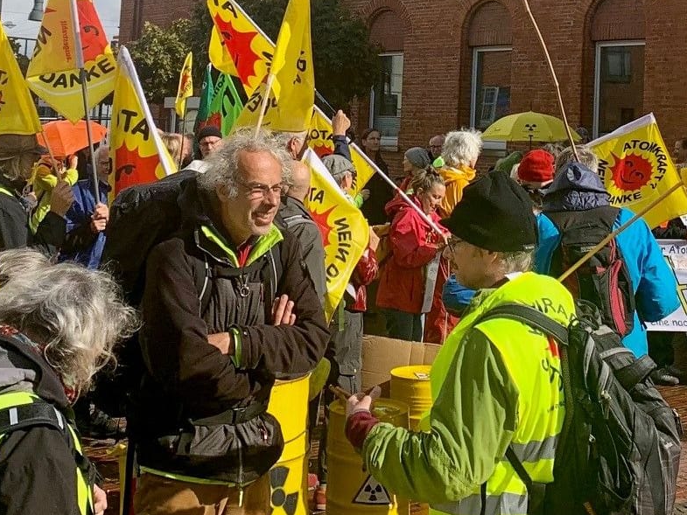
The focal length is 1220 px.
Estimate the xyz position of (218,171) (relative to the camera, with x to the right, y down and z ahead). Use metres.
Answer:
(-0.42, -0.29, 4.08)

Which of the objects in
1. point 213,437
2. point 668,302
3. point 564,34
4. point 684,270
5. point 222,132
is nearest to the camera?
point 213,437

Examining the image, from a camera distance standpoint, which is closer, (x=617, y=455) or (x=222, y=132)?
(x=617, y=455)

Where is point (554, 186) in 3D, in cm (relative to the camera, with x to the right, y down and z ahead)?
(92, -31, 538)

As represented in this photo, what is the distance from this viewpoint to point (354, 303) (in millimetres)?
7853

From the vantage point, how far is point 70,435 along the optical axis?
2570 mm

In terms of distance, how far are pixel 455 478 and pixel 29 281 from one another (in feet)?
3.72

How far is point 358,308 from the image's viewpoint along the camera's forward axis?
311 inches

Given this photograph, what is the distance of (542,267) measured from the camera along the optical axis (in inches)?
215

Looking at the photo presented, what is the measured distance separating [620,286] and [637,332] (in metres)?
0.28

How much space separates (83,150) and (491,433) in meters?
9.43

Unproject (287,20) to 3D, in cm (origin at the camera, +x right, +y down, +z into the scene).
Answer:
(-32, -136, 701)

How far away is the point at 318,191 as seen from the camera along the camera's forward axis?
6785mm

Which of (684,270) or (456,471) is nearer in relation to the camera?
(456,471)

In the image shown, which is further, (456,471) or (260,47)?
(260,47)

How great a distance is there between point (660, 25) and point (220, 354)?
16794 millimetres

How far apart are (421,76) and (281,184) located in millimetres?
19459

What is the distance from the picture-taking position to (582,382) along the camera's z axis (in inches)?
122

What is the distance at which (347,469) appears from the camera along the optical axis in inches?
238

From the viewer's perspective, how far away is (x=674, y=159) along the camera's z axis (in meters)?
15.4

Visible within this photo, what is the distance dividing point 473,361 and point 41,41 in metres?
6.28

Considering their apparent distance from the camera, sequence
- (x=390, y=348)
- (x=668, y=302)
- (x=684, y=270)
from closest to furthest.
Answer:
(x=668, y=302)
(x=390, y=348)
(x=684, y=270)

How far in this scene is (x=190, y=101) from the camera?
86.8 ft
